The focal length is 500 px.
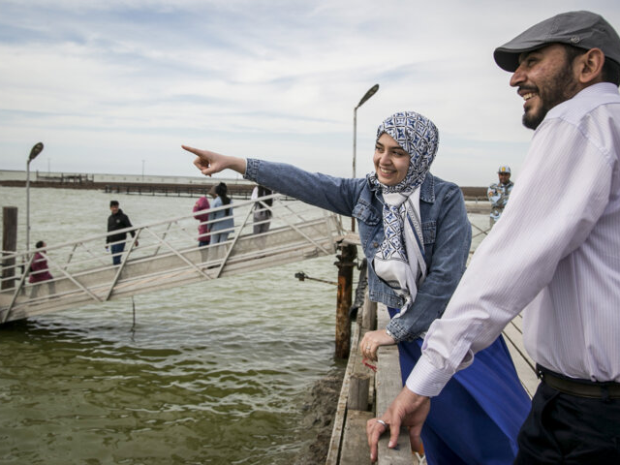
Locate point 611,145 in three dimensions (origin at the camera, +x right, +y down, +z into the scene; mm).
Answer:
(708, -203, 1165)

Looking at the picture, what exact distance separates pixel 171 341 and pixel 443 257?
998cm

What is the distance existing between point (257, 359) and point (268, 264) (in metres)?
1.90

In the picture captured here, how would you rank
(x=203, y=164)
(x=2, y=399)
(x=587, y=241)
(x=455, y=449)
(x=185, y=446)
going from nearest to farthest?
(x=587, y=241), (x=455, y=449), (x=203, y=164), (x=185, y=446), (x=2, y=399)

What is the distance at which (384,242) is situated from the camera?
2.22m

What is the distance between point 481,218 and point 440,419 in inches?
2208

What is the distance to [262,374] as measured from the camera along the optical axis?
9.30 meters

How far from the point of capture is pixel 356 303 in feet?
28.9

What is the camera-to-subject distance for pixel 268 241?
10.3 m

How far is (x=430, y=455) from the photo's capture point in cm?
201

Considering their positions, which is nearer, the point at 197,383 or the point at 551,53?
the point at 551,53

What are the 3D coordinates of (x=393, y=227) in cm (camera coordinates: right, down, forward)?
(37, -2, 220)

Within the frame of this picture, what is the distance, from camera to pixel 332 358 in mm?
10352

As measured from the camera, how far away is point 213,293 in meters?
15.6

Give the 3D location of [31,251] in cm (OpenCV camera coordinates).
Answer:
(-562, 38, 1026)

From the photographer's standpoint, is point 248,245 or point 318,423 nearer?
point 318,423

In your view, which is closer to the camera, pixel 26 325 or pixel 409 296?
pixel 409 296

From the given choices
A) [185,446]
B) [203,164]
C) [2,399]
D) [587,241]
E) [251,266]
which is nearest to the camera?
[587,241]

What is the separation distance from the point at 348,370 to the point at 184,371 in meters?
4.74

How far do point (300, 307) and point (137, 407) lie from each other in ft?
22.2

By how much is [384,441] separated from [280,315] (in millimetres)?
11814

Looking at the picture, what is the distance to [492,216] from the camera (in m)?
8.89

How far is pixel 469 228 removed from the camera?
225 cm
